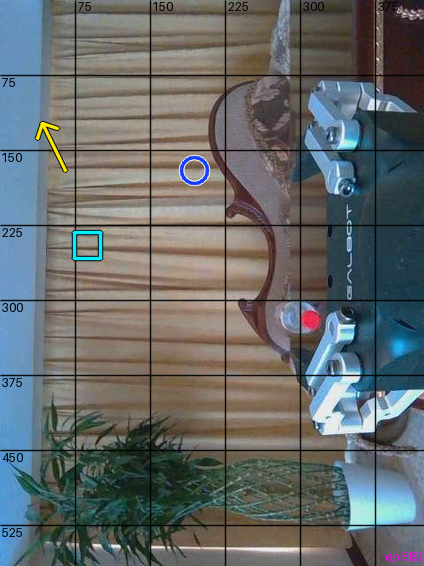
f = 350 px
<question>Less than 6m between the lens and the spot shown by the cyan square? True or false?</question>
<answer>True.</answer>
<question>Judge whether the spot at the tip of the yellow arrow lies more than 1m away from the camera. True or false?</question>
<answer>True.</answer>
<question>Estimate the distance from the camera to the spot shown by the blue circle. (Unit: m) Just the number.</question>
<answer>2.68</answer>
